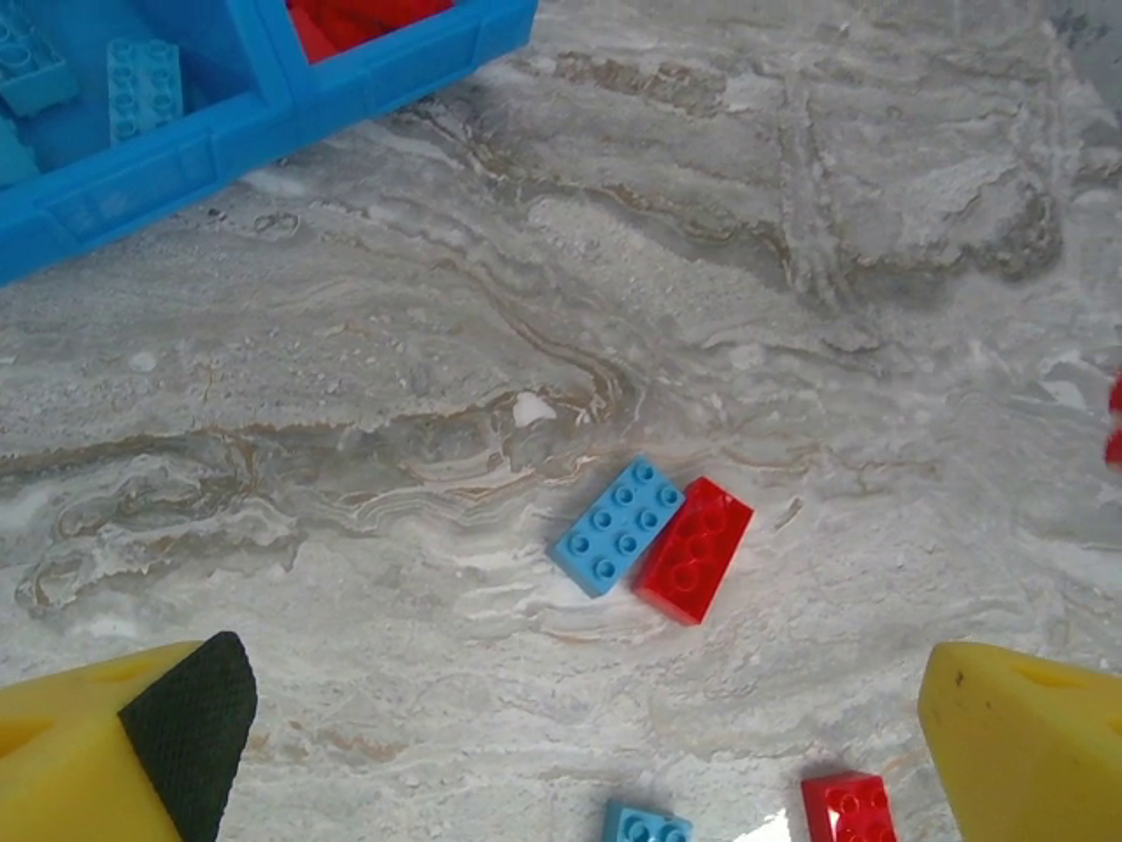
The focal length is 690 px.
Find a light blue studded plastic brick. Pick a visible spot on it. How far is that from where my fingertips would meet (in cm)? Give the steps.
Where the fingertips would meet: pixel (579, 681), depth: about 9.3 cm
Light blue studded plastic brick: pixel (614, 534), depth: about 31.9 cm
Forward = object depth - fingertip depth = 31.9 - 9.3 = 22.6 cm
Right of the fingertips: about 1.9 cm
Down from the fingertips: about 1.7 cm
Straight-line distance = sqrt(forward^2 + right^2 + down^2) = sqrt(22.6^2 + 1.9^2 + 1.7^2) = 22.7 cm
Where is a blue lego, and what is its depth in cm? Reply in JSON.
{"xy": [146, 78], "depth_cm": 33.1}
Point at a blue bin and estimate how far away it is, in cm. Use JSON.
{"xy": [258, 104], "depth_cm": 30.4}
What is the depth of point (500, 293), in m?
0.368
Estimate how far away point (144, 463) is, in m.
0.295
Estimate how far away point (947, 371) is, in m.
0.432
